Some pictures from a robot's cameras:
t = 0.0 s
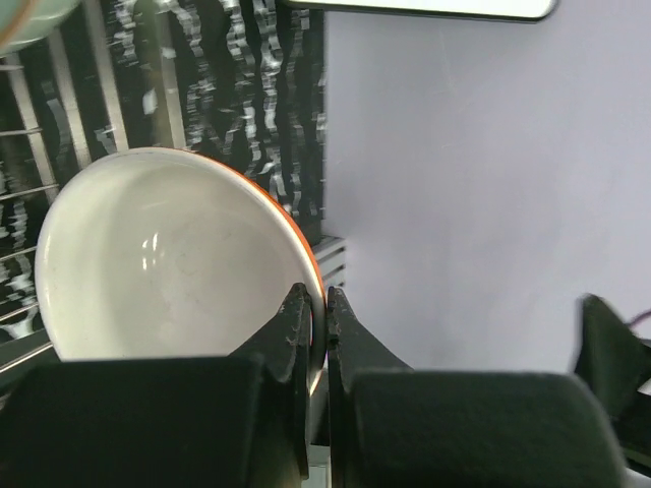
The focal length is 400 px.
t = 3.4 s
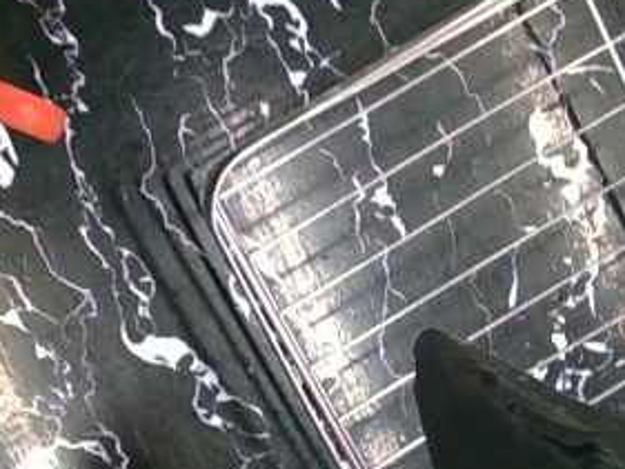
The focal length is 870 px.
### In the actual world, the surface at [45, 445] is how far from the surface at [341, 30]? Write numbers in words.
nine inches

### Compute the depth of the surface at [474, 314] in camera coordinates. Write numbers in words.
seventeen inches

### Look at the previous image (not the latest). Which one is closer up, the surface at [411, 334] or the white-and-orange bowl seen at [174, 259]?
the white-and-orange bowl seen at [174, 259]

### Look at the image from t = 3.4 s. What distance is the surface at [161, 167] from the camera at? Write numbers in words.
fifteen inches

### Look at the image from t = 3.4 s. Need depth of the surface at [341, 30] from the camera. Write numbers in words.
sixteen inches

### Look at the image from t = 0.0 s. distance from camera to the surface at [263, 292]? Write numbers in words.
six inches

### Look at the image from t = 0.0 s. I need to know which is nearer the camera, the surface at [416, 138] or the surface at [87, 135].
the surface at [87, 135]

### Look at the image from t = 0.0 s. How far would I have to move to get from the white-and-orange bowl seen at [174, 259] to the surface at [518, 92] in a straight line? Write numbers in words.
eighteen inches

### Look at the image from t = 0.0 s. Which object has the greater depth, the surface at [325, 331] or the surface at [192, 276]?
the surface at [192, 276]

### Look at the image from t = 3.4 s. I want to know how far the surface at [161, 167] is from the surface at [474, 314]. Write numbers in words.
seven inches

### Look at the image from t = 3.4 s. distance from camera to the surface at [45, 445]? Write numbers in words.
fifteen inches

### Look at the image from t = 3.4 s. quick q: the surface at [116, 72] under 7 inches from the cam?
nope

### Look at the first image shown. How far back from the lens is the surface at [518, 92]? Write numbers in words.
eighteen inches

